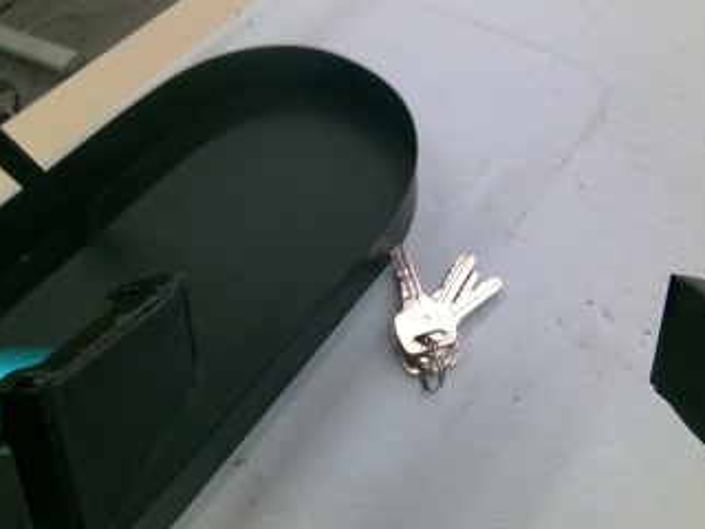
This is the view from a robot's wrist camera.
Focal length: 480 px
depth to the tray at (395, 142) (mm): 254
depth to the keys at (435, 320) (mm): 197
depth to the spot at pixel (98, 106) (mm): 322
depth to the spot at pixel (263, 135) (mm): 272
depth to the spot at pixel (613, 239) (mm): 217
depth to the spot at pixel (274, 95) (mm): 285
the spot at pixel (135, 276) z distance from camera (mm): 236
